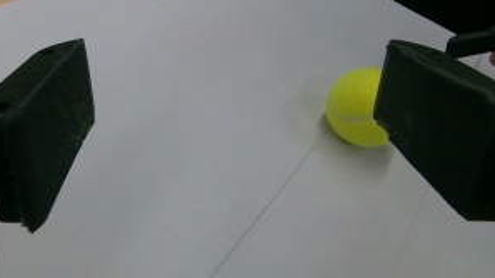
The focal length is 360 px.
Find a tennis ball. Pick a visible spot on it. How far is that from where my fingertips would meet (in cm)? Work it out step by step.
Where the fingertips would meet: pixel (227, 76), depth ≈ 10.8 cm
Tennis ball: pixel (352, 94), depth ≈ 28.3 cm
Ahead = object depth - fingertip depth = 28.3 - 10.8 = 17.5 cm
Right of the fingertips ≈ 10.6 cm
Down from the fingertips ≈ 0.6 cm
Distance = √(ahead² + right² + down²) = √(17.5² + 10.6² + 0.6²) = 20.5 cm
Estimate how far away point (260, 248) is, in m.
0.237
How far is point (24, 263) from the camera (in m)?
0.202
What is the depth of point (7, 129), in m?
0.066
